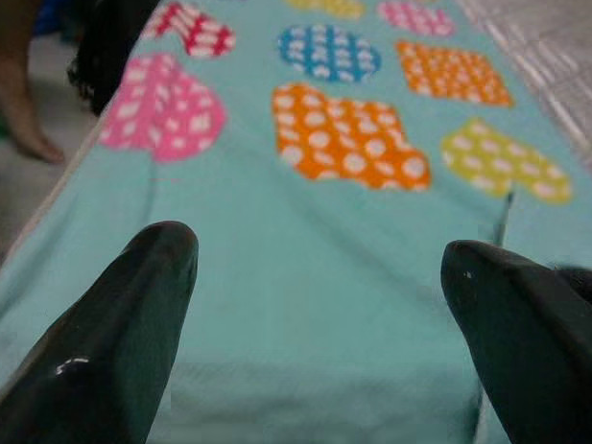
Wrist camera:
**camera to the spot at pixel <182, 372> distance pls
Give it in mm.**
About 200 mm.

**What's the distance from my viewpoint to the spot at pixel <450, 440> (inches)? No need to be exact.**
About 8 in.

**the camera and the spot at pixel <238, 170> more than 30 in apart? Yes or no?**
No.

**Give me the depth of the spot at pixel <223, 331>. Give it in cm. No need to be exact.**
About 21 cm.

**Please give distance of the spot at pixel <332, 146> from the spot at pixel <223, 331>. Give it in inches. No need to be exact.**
About 8 in.

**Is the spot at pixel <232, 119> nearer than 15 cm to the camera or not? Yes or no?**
No.

